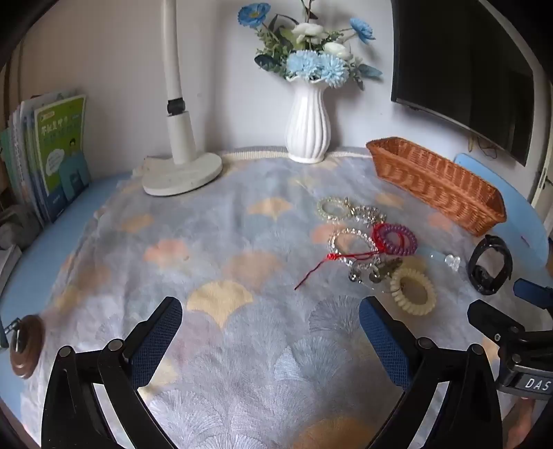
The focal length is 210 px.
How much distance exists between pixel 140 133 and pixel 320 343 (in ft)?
1.788

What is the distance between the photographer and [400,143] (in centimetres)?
40.4

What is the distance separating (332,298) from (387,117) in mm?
506

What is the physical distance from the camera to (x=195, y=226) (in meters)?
0.255

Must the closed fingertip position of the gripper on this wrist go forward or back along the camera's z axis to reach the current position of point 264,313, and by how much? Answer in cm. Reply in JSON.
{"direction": "forward", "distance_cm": 3.6}

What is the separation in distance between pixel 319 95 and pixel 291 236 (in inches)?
10.76

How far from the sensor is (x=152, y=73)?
0.309 meters

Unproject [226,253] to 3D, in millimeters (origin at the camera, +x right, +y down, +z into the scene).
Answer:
(-47, 18, 219)

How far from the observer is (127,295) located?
171 mm

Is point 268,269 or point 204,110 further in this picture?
point 204,110

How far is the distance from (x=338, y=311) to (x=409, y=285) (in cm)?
8.5

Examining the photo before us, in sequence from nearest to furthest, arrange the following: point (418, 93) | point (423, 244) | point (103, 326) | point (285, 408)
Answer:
1. point (285, 408)
2. point (103, 326)
3. point (423, 244)
4. point (418, 93)

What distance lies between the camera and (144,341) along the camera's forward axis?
6.4cm

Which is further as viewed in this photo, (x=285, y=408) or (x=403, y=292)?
(x=403, y=292)

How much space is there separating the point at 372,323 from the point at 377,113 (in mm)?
532

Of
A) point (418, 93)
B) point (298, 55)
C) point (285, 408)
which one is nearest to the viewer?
point (285, 408)

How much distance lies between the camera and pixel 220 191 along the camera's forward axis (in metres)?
0.319

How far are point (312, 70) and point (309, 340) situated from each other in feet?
1.194

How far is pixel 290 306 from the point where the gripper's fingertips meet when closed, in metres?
0.049

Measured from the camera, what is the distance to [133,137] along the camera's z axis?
1.311 feet

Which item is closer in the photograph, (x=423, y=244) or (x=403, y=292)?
(x=403, y=292)

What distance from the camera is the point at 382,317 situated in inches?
3.30

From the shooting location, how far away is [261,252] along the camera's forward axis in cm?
22.0

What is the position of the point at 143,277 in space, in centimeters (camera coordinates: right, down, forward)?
(-13.4, 4.3, 19.0)

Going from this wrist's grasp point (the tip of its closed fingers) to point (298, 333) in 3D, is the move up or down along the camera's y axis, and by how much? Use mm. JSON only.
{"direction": "down", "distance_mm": 41}

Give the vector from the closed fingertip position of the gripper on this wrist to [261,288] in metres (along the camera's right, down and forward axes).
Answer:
(-0.009, 0.012, 0.056)

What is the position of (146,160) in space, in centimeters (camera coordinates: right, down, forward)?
(-28.2, -17.0, 39.6)
